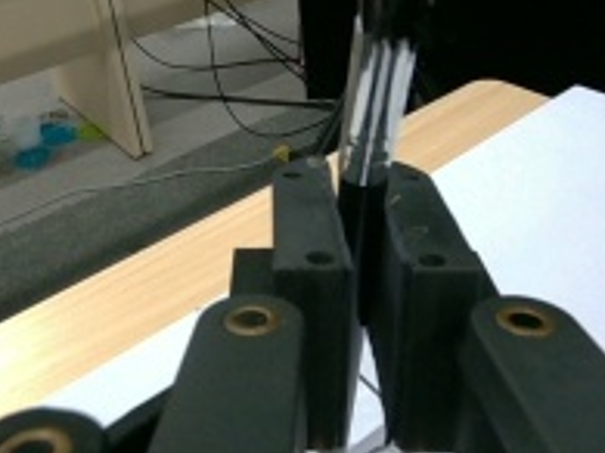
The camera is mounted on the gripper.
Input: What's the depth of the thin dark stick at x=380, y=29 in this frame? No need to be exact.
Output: 8 cm
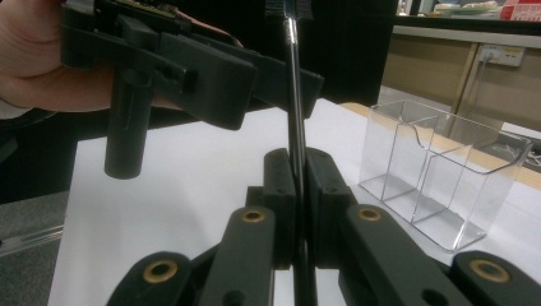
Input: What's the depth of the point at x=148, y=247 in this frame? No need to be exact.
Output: 26 cm
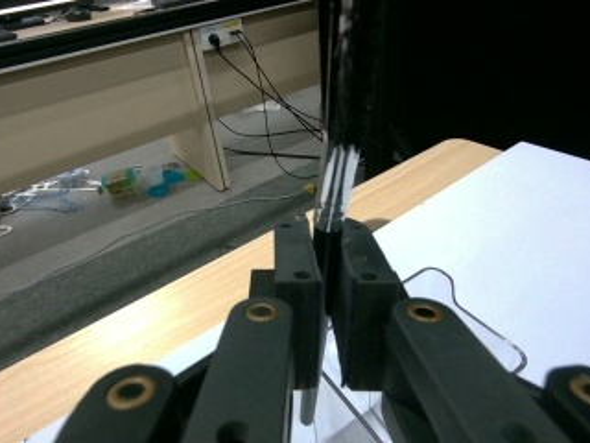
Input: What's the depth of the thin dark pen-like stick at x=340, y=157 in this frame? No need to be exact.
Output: 8 cm
